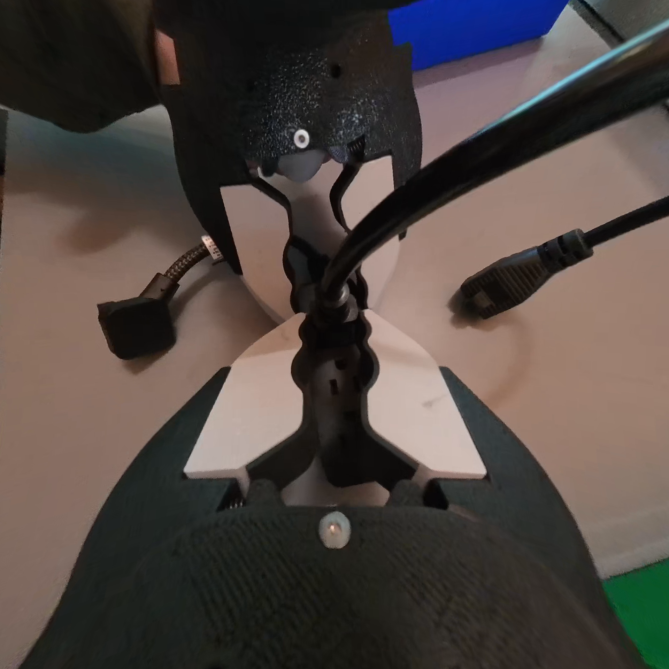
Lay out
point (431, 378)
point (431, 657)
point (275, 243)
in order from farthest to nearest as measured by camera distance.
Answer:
point (275, 243) > point (431, 378) > point (431, 657)

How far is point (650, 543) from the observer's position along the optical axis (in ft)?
0.498

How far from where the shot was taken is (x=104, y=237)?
21.8cm

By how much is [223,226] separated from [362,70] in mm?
79

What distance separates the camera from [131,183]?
0.234 metres

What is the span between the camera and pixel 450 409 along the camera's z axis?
7.9 cm

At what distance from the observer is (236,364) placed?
0.310 feet

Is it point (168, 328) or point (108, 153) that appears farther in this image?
point (108, 153)

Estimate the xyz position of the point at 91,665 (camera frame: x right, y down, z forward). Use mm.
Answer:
(-32, 43, 37)

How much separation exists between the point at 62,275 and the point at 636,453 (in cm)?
39.9

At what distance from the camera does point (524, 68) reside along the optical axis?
275 millimetres

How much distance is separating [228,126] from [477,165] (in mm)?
94

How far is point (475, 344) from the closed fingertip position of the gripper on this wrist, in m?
0.105

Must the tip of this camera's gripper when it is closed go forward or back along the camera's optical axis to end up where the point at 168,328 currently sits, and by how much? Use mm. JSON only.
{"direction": "forward", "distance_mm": 36}

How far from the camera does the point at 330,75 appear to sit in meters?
0.098

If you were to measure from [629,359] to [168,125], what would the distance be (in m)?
0.407

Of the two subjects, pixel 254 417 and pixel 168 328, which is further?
pixel 168 328

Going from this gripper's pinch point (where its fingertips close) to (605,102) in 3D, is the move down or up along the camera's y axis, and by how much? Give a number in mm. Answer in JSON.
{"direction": "up", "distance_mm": 24}

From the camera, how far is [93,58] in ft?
0.496

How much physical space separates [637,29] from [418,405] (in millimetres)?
495

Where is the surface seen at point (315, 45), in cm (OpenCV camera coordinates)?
(-0.6, -9.6, 9.3)

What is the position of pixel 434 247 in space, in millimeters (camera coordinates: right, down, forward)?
(76, -66, 213)

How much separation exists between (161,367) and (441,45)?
1.192 ft

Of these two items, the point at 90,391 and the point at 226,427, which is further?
the point at 90,391

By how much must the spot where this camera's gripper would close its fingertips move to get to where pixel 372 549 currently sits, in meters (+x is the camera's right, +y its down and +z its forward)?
(0.006, 0.044, -0.097)

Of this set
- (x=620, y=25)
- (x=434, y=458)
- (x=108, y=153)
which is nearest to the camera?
(x=434, y=458)

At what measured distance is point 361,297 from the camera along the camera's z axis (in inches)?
6.56
